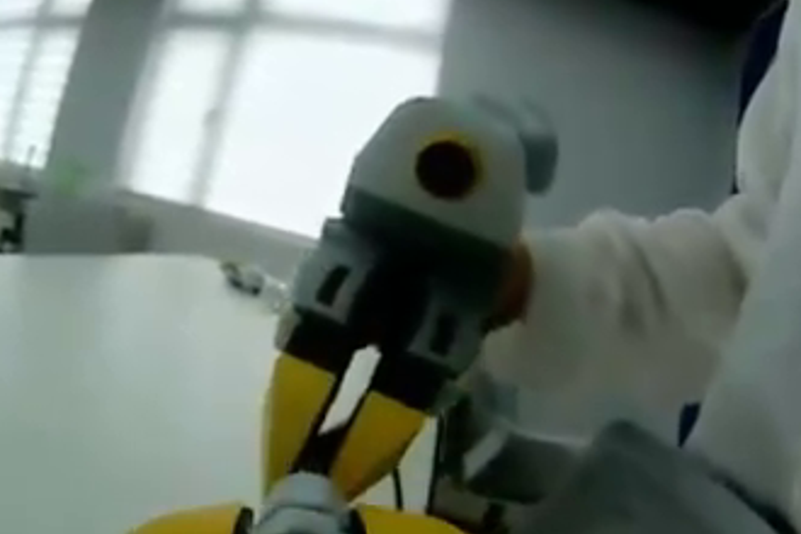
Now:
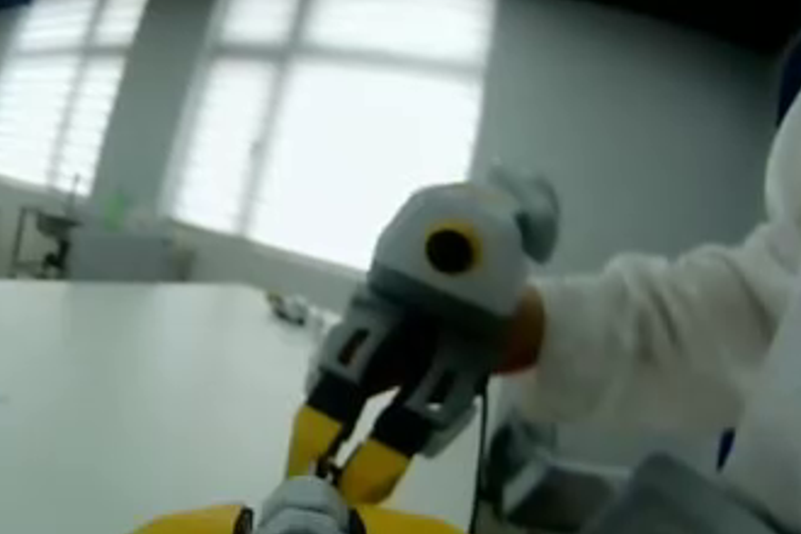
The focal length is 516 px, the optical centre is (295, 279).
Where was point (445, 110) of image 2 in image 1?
[401, 79]
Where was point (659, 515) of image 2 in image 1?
[623, 485]
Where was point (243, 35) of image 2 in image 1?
[200, 4]
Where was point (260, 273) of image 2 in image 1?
[216, 242]
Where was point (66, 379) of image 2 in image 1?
[22, 355]
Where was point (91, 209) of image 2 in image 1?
[45, 181]
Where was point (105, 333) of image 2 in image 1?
[61, 307]
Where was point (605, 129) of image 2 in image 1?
[564, 101]
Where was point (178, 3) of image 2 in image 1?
out of view
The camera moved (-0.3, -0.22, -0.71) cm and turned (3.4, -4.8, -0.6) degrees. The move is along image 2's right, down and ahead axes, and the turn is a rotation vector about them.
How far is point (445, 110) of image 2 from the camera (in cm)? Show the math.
Same point in image 1: (401, 79)
Lens distortion: too large to triangulate
Estimated depth ≈ 239.7 cm
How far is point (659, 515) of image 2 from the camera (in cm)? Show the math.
Same point in image 1: (623, 485)
Lens distortion: too large to triangulate
Estimated depth ≈ 23.0 cm
